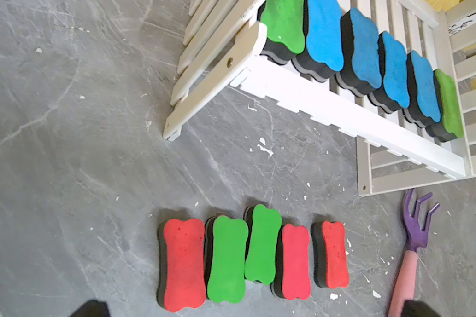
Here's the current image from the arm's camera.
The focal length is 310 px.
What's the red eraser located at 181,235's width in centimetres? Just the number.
3.8

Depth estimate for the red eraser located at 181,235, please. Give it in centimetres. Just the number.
27.3

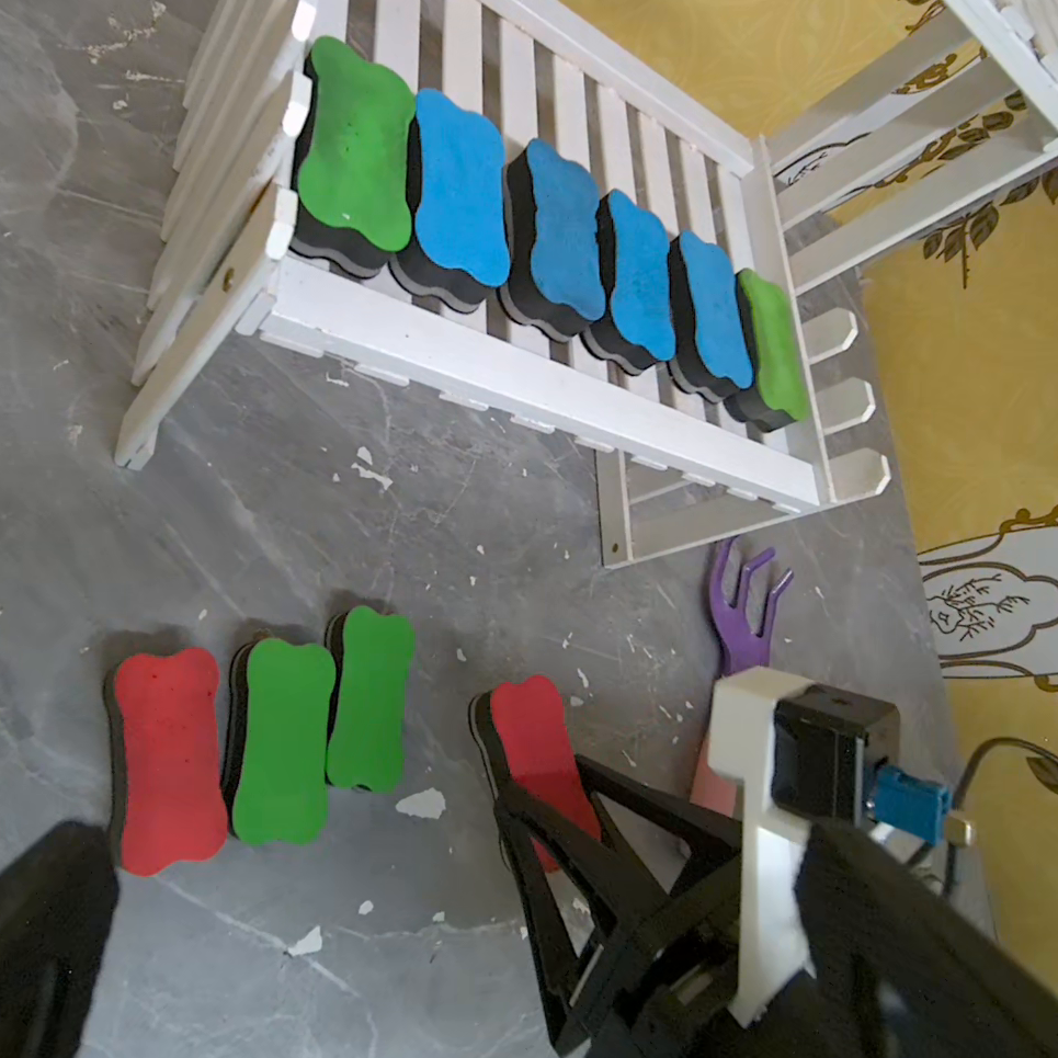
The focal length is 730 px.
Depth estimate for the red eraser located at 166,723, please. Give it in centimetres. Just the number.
27.2

